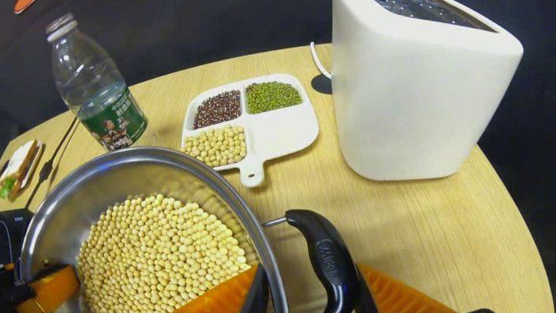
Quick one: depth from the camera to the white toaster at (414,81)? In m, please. Maybe 0.13 meters.
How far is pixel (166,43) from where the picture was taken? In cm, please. Around 43 centimeters.
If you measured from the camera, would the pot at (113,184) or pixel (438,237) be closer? Looks like pixel (438,237).
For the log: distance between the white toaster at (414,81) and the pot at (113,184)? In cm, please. They're about 27 centimeters apart.
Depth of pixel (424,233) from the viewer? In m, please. Estimated at 0.17 meters.
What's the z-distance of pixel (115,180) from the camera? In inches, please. Estimated at 8 inches.
